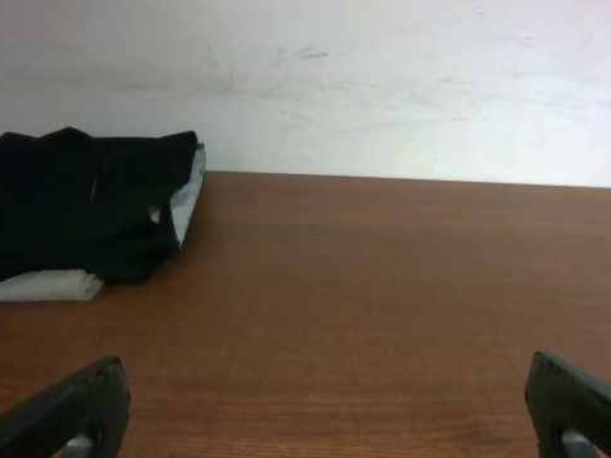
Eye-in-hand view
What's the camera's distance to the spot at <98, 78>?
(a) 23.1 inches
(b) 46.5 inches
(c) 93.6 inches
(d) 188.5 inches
(a)

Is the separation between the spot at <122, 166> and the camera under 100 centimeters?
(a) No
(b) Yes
(b)

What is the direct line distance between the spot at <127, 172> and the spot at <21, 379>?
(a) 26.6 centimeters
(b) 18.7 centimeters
(a)

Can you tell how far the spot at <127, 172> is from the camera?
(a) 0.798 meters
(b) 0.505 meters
(b)

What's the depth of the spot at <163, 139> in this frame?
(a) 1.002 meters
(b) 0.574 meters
(b)

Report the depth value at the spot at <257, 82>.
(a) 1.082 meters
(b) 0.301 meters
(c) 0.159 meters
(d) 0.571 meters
(d)

